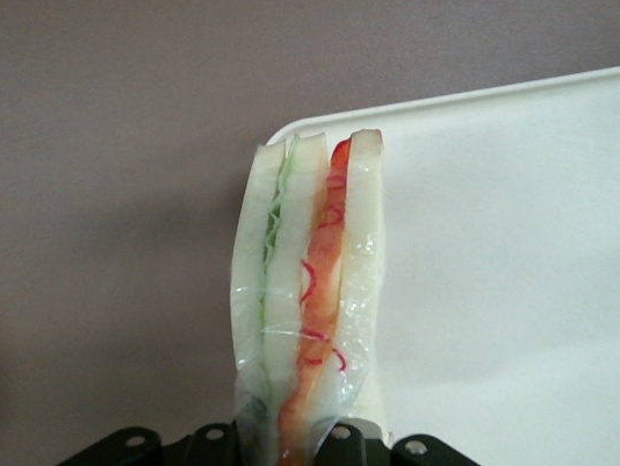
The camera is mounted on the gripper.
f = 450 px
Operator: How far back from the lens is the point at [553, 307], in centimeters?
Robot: 25.8 centimeters
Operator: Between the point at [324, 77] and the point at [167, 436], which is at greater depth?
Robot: the point at [167, 436]
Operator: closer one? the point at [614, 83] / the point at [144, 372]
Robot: the point at [614, 83]
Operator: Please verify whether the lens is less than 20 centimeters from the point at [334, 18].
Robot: no
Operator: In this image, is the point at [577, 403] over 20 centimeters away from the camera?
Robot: yes
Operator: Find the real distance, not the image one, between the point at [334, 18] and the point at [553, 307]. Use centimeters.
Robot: 20.5 centimeters
